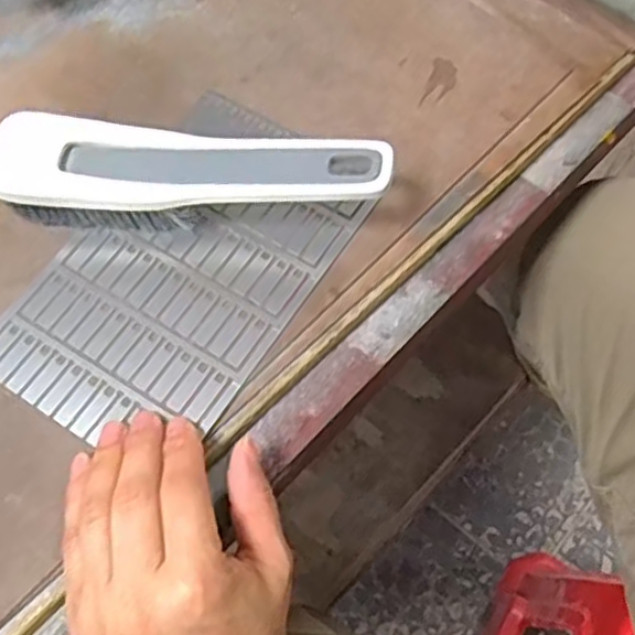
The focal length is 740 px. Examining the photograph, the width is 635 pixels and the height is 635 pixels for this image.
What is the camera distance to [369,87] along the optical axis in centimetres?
41.8

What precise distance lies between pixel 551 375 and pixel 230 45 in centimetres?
28.7

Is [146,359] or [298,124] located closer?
[146,359]

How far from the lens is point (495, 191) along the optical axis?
0.393 m

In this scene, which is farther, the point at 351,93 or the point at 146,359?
the point at 351,93

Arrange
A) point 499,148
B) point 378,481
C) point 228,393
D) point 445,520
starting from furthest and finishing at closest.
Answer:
point 445,520
point 378,481
point 499,148
point 228,393

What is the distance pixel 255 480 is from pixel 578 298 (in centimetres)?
22.7

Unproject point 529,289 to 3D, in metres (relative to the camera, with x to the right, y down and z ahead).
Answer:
(0.138, -0.018, 0.467)

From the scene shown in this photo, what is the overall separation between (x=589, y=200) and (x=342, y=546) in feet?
1.612

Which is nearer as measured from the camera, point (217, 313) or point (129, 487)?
point (129, 487)

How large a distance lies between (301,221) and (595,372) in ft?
0.665

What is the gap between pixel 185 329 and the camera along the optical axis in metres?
0.367

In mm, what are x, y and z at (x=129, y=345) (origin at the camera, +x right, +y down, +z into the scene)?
(-90, 14, 366)

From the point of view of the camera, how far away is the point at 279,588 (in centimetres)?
31.1

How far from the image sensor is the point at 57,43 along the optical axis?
44.9 cm

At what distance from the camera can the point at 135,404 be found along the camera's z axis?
13.83 inches

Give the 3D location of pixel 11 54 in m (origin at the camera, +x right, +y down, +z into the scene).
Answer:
(-0.174, -0.151, 0.449)

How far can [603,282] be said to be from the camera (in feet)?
1.377

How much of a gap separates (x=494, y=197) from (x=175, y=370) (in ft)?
0.627

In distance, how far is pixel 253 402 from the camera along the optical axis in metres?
0.351

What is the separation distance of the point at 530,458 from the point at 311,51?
2.634 ft

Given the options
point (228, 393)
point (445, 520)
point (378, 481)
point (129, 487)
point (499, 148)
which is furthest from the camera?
point (445, 520)

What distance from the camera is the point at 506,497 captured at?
104.9cm
